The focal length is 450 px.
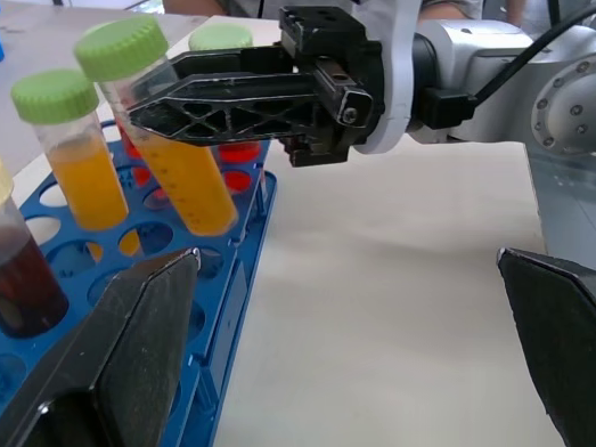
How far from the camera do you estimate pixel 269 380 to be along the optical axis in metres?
0.219

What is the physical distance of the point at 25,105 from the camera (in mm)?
193

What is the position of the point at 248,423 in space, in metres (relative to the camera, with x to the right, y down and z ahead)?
(-0.022, 0.092, 0.203)

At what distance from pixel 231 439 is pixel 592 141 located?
22.8 cm

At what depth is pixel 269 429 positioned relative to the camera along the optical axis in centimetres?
20.0

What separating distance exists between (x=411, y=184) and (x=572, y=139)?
0.129 m

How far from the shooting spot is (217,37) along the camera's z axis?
0.787 ft

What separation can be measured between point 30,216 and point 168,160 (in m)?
0.103

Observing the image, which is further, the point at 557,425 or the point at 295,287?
the point at 295,287

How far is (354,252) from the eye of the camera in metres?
0.285

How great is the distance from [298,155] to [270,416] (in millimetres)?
121

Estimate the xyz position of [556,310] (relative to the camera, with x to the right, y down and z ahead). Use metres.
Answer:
(0.046, 0.016, 0.078)

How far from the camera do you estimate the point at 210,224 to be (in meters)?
0.228

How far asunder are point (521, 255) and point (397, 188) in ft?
0.809

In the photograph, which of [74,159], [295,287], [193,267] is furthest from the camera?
[295,287]

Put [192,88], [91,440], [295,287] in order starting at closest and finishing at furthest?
1. [91,440]
2. [192,88]
3. [295,287]

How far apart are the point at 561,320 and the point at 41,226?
0.255 meters

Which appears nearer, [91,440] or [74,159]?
[91,440]

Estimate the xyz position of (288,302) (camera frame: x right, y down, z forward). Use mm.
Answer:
(-5, 45, 256)

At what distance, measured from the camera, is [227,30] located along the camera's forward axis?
0.245 m

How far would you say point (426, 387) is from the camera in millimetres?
212

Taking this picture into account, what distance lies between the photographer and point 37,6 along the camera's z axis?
702mm

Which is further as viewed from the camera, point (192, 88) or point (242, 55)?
point (242, 55)
